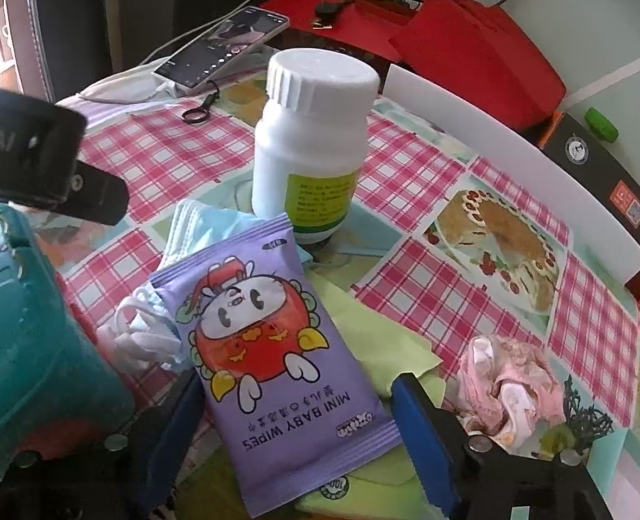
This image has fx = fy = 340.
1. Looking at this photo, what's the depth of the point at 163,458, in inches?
2.7 in
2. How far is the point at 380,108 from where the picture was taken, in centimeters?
33.0 cm
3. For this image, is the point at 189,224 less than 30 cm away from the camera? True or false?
true
